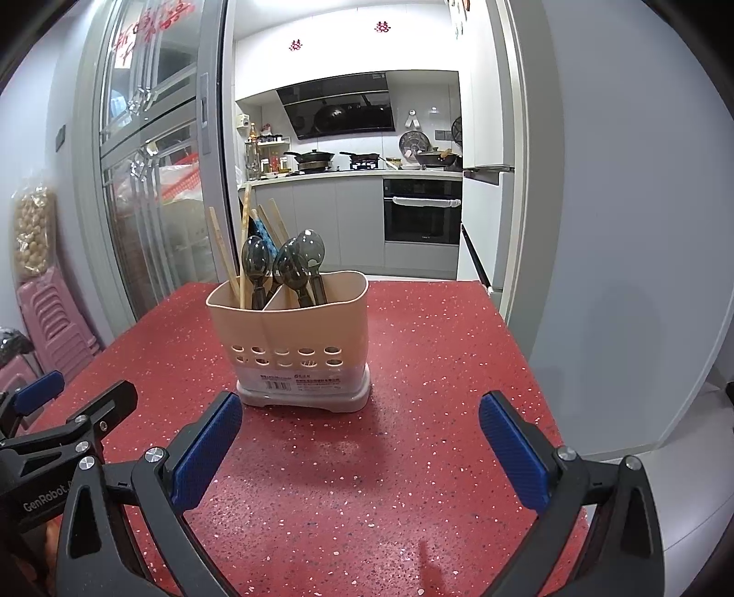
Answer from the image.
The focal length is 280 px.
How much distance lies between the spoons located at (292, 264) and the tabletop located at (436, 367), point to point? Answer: 214mm
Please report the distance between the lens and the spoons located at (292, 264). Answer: 285mm
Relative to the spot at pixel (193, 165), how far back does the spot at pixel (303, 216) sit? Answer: 1353mm
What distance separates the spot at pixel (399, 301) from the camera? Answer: 519mm
